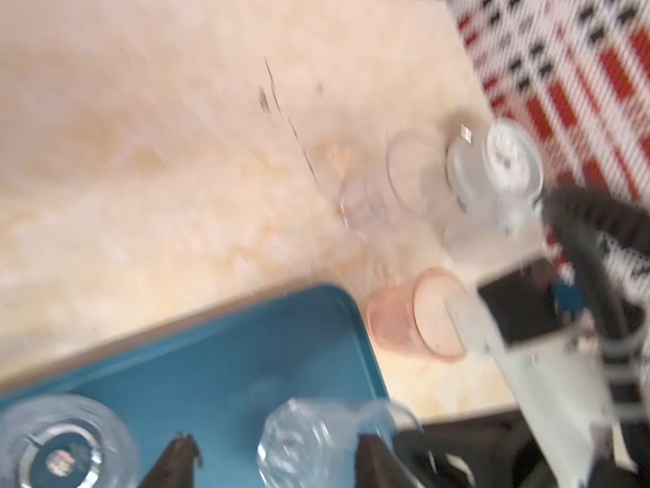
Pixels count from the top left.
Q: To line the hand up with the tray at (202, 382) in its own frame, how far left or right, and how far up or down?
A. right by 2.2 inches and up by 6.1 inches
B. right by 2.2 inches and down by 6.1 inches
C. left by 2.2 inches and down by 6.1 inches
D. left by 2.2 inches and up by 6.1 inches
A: C.
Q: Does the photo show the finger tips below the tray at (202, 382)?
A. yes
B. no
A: A.
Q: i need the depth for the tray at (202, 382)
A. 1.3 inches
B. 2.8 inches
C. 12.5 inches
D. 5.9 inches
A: C.
